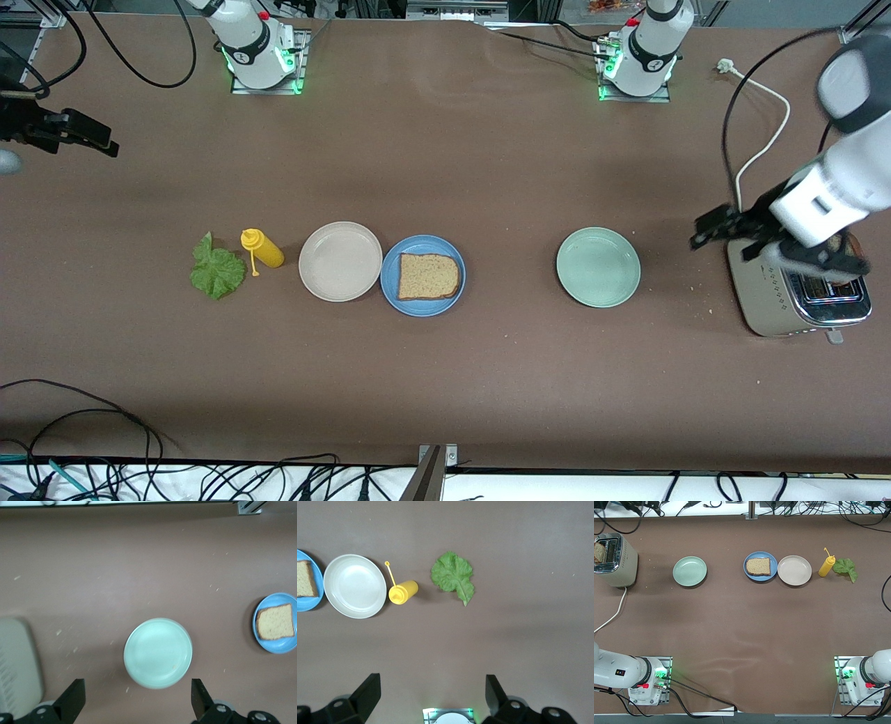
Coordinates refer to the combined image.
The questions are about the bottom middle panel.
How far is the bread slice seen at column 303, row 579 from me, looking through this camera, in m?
0.557 meters
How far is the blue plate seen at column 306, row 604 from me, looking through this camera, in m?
0.580 meters
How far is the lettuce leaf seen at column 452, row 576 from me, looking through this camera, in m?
0.544 meters
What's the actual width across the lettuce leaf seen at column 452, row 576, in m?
0.144 meters
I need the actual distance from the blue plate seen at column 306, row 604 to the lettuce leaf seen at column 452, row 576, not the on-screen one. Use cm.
48.3 centimeters
